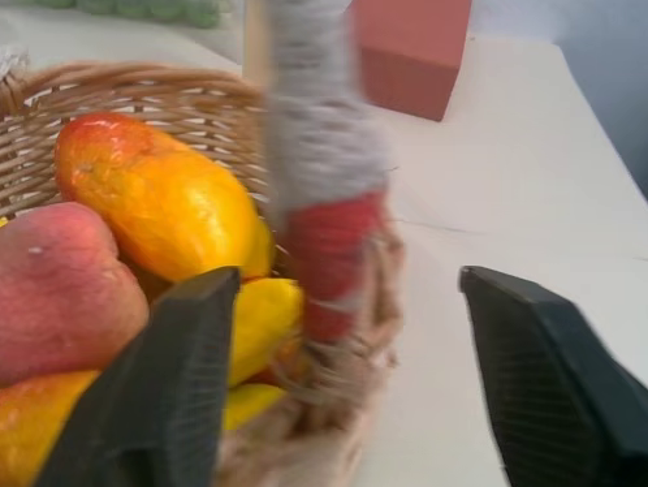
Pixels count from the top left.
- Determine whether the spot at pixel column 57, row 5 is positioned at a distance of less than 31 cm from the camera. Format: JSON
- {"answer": false}
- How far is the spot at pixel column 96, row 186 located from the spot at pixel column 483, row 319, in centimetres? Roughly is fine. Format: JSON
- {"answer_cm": 16}
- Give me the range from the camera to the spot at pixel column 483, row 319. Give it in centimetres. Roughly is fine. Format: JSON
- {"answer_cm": 9}
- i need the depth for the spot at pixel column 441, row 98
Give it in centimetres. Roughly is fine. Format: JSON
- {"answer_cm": 46}
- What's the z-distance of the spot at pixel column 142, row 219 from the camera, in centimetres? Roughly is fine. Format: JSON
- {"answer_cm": 19}
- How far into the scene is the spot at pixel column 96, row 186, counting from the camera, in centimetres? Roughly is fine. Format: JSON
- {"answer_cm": 20}
